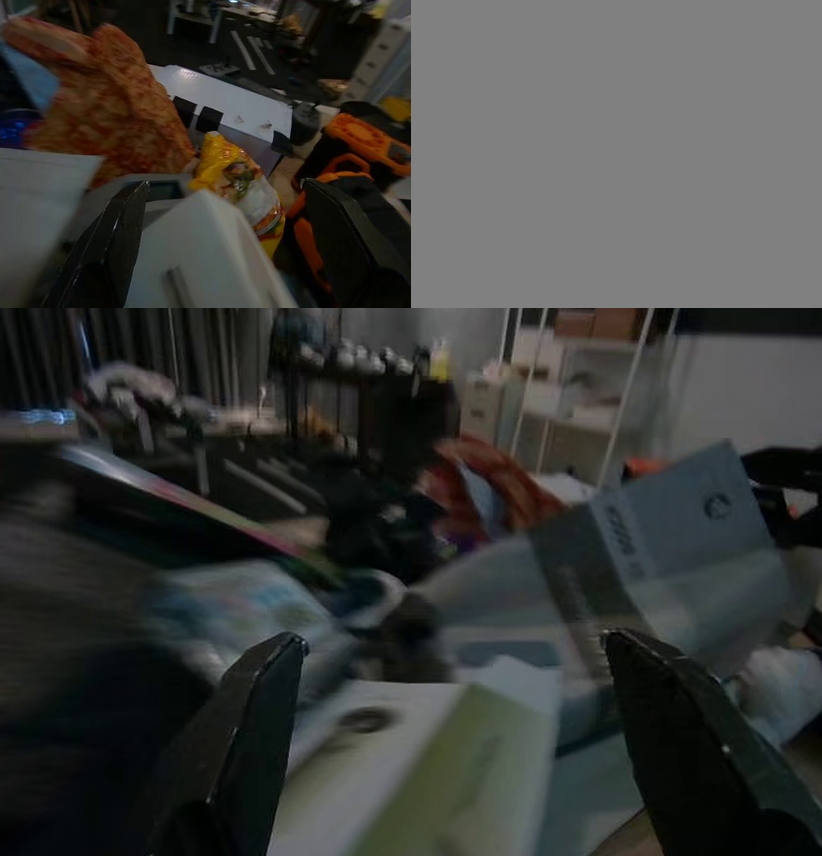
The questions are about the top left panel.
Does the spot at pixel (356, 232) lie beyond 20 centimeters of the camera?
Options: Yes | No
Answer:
No
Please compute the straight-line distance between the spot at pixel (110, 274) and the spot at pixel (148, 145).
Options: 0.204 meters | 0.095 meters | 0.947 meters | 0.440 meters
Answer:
0.204 meters
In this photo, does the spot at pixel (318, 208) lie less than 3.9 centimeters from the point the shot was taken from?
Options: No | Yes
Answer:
No
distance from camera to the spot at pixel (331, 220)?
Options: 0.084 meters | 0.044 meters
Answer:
0.084 meters
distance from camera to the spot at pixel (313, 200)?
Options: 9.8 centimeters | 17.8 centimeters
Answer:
9.8 centimeters
